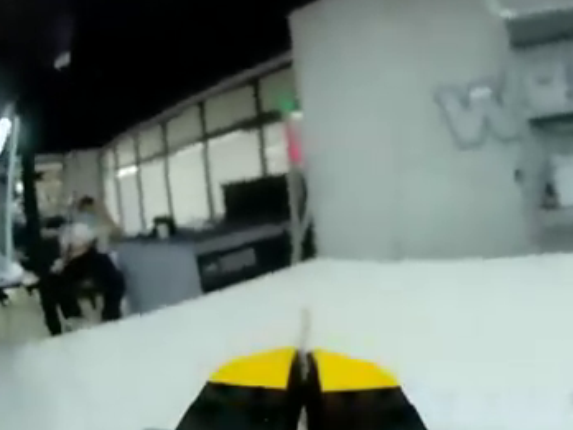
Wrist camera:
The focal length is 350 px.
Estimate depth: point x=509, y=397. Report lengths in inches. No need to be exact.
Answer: About 10in.
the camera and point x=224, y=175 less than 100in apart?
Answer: Nope
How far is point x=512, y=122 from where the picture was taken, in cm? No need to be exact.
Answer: Roughly 185cm.
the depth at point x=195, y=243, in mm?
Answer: Close to 2189mm.
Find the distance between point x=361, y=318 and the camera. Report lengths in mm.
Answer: Close to 559mm.
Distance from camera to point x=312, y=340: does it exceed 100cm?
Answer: Nope
